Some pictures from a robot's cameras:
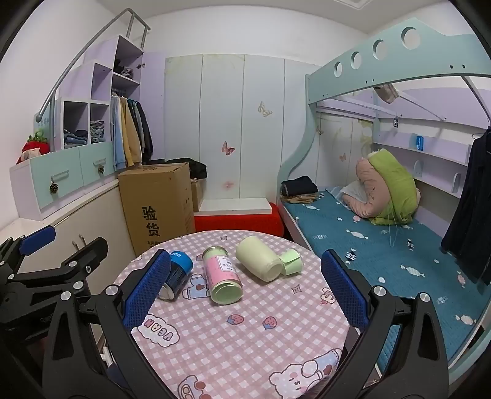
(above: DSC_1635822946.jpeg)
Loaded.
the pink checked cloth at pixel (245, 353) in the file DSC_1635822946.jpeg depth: 239 millimetres.
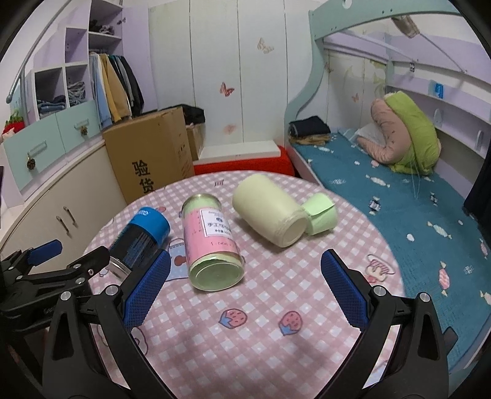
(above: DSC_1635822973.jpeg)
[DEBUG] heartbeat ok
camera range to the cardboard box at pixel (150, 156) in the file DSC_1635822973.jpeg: 942 millimetres.
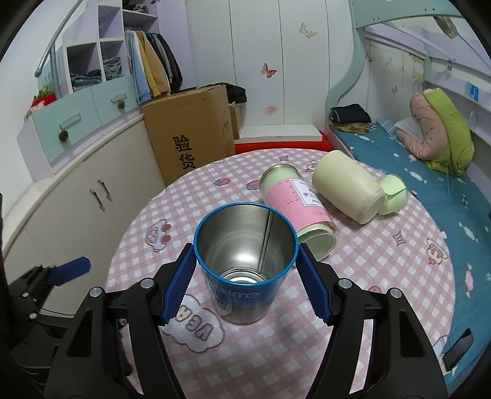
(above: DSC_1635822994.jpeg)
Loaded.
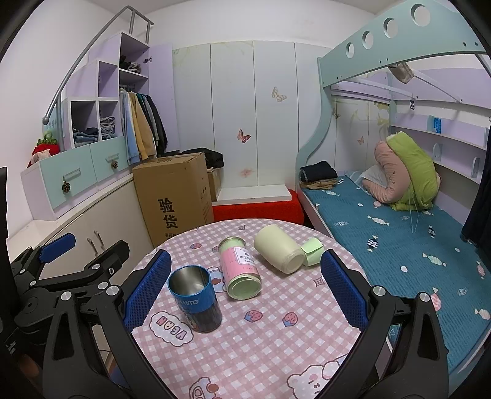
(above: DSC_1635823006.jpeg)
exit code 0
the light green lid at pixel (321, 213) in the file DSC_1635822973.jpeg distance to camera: 258 millimetres.
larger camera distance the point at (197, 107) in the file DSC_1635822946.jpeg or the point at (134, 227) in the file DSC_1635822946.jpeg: The point at (197, 107) in the file DSC_1635822946.jpeg.
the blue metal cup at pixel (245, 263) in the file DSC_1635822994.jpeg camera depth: 149 millimetres.
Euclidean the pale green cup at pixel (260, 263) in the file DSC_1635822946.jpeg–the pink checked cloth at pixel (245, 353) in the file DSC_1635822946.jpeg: 206 millimetres.
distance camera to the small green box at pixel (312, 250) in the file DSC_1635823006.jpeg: 377 millimetres.
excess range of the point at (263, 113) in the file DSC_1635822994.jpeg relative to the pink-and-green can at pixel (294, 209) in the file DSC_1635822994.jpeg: 1345 millimetres.
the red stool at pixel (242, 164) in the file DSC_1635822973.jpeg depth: 1379 millimetres.
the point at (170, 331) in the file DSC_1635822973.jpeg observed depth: 171 millimetres.
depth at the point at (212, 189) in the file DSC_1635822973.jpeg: 432 millimetres.
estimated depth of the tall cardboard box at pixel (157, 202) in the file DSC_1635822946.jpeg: 1113 millimetres.
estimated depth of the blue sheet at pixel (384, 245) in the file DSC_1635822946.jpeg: 948 millimetres.
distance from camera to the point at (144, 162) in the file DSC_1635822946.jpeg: 1513 millimetres.
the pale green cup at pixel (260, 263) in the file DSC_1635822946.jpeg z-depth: 404 millimetres.
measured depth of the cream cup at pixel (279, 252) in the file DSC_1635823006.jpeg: 377 millimetres.
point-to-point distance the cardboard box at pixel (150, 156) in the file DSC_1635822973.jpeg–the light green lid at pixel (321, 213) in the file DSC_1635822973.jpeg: 969 millimetres.
